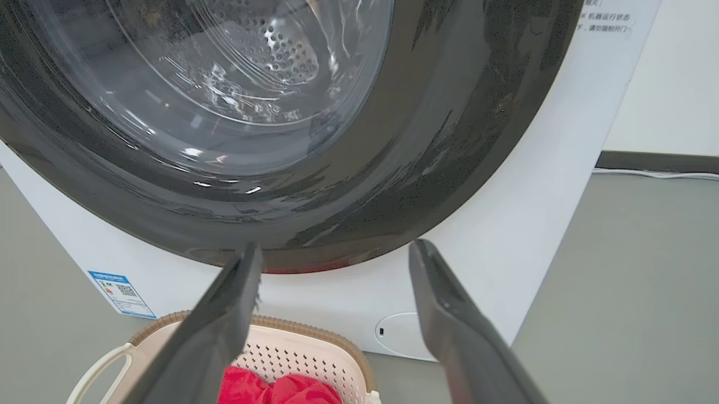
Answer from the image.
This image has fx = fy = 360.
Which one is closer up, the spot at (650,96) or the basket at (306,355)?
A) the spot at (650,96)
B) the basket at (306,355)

B

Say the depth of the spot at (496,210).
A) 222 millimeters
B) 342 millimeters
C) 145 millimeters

B

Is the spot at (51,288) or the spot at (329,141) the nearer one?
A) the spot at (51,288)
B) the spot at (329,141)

B

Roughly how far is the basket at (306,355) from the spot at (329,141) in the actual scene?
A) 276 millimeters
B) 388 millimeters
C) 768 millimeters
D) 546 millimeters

A

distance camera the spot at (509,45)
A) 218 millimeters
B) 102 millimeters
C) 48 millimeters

A

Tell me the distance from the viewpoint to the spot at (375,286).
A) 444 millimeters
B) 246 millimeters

A

